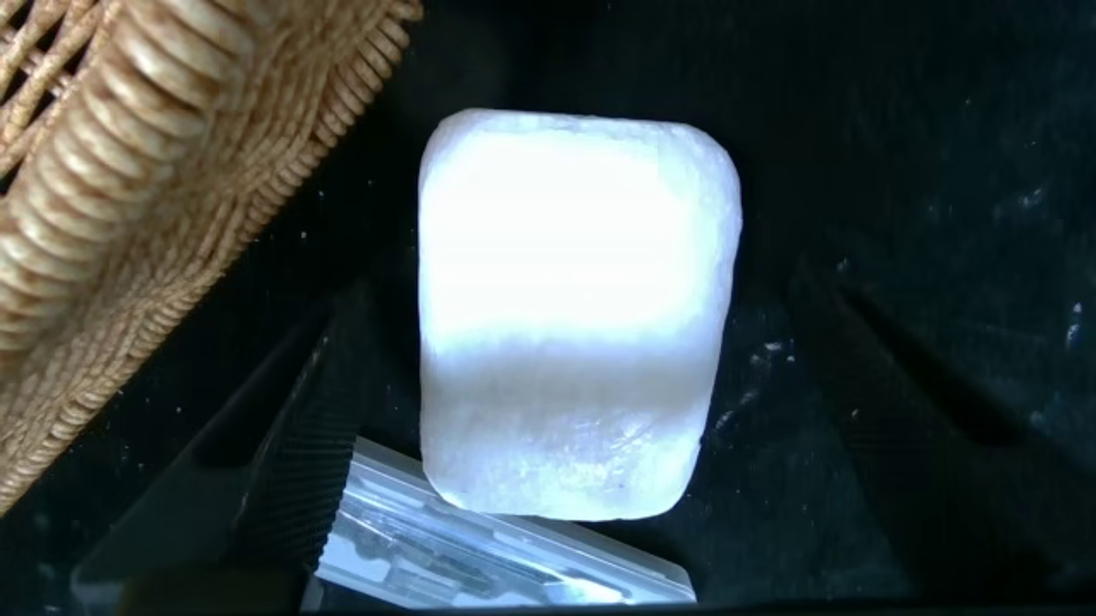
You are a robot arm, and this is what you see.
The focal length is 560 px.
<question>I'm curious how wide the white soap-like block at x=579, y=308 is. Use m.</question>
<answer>0.06 m</answer>
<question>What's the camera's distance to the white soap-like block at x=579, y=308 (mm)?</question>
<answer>102 mm</answer>
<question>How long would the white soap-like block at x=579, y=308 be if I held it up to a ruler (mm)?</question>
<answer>82 mm</answer>
